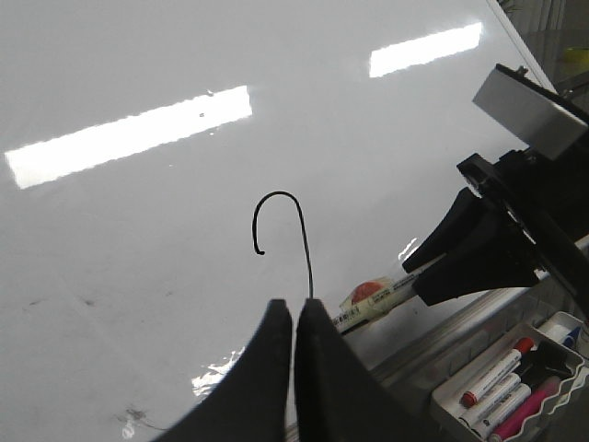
Input: Checking: how far is point 411,98 from my camera right now? A rough figure will do.
Output: 48 centimeters
Input: I want to know how far point 116,346 is from the camera. A rough figure will do.
Output: 29 centimeters
Input: Using depth, how far is point 104,140 from point 116,346? A rough figure will do.
Output: 15 centimeters
Input: how far between point 377,303 and point 411,98
A rough figure will do.
Output: 25 centimeters
Input: Judging from the image, how far is point 483,222 from point 75,65? A rough figure will do.
Output: 31 centimeters
